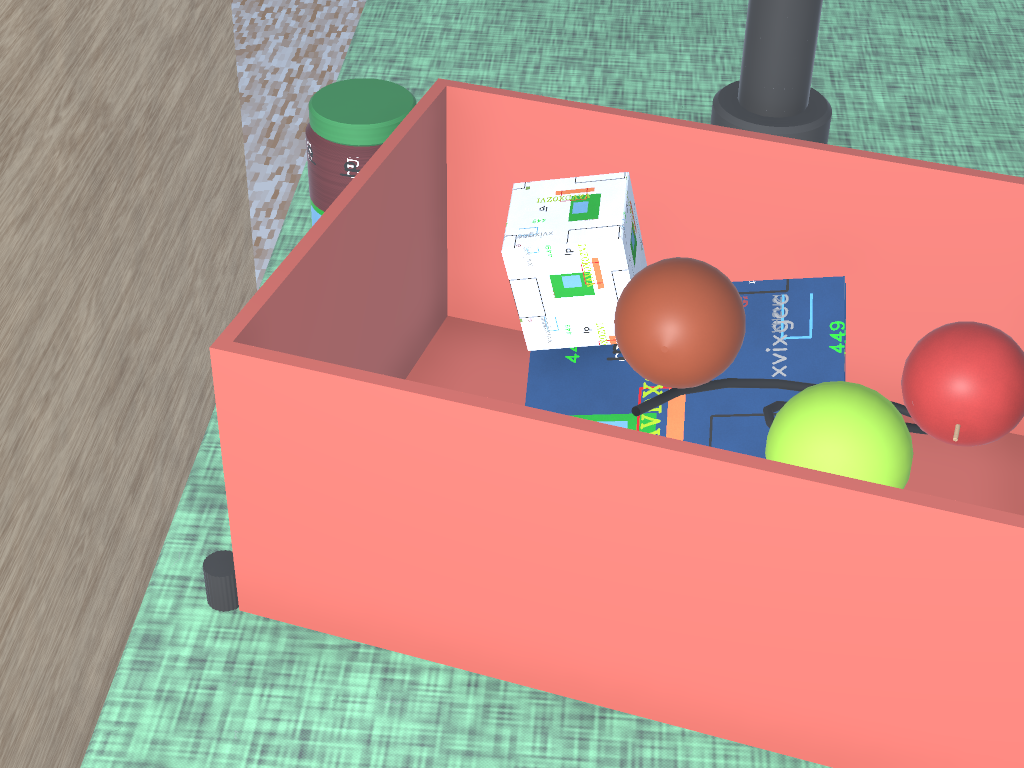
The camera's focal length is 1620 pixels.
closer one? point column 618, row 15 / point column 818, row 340 point column 818, row 340
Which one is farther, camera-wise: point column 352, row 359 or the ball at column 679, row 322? point column 352, row 359
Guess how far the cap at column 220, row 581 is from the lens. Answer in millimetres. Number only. 839
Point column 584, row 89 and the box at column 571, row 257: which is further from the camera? point column 584, row 89
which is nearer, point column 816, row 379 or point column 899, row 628 point column 899, row 628
